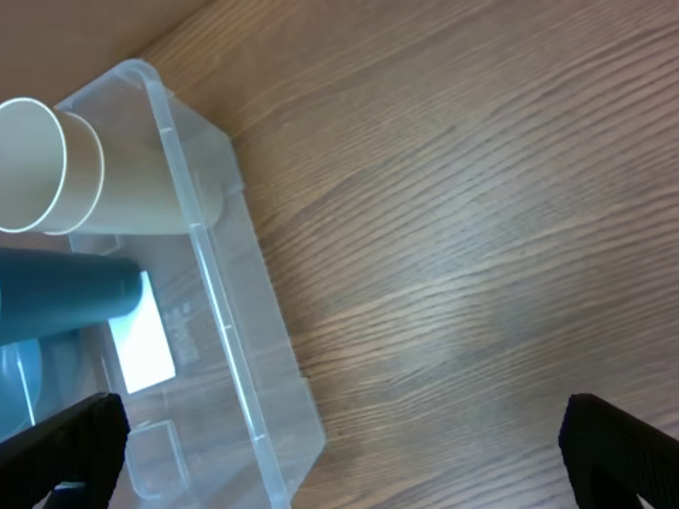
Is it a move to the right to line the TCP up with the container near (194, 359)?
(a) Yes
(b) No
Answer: (b) No
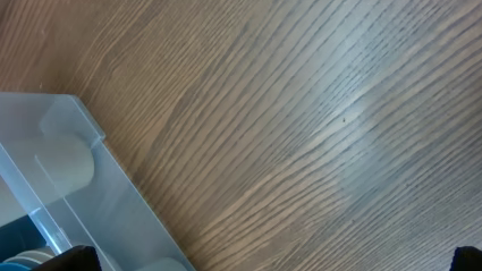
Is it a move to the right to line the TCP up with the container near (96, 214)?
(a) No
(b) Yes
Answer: (a) No
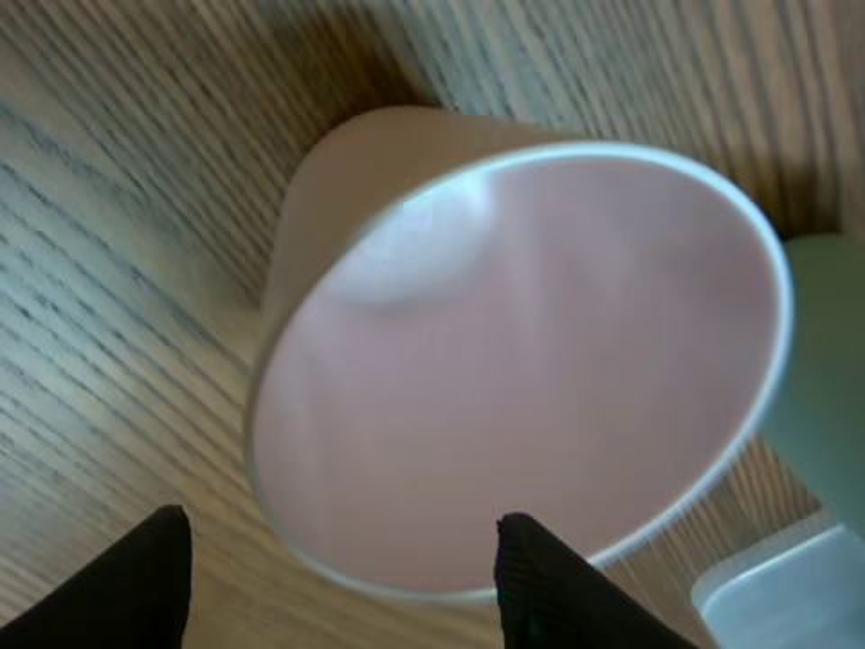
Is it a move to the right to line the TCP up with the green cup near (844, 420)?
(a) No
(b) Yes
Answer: (b) Yes
